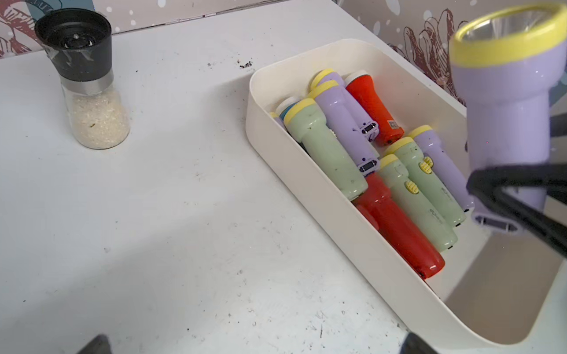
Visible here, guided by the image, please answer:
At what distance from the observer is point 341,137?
1.217 ft

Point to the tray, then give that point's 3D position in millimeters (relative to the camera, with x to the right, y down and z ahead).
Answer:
(333, 217), at (52, 40, 323)

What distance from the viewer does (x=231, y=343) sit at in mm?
267

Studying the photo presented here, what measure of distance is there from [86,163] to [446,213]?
0.428m

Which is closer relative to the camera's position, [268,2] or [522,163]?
[522,163]

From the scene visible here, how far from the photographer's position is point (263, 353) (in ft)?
0.888

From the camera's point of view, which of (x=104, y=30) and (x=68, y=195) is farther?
(x=68, y=195)

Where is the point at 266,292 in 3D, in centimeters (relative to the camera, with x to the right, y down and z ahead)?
(-1.8, 11.0, 30.1)

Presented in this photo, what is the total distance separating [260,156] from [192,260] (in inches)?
6.06

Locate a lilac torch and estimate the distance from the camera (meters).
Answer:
[506, 102], 0.161 meters

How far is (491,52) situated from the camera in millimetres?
151

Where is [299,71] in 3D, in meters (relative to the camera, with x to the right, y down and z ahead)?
(0.021, -0.144, 0.438)

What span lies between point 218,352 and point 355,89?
388 millimetres

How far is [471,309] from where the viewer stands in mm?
346

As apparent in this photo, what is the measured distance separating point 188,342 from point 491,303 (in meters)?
0.313

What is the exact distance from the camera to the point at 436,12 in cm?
64.4

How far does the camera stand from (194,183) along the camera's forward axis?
0.345m

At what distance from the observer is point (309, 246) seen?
34.4cm
